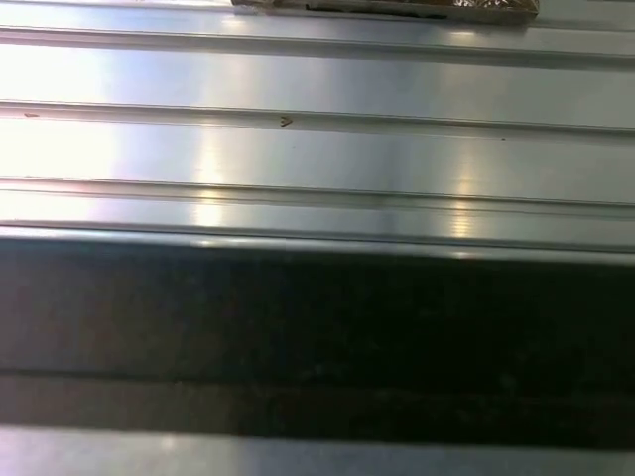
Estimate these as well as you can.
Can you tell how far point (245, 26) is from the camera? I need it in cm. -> 20.6
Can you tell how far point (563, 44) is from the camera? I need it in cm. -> 20.7
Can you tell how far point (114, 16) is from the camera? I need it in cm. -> 20.6
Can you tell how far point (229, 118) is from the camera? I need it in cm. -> 20.4
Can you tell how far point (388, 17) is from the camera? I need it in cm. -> 20.7
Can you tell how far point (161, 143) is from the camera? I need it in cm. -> 20.0
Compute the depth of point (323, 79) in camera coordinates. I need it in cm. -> 20.6
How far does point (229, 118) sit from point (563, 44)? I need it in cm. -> 18.1
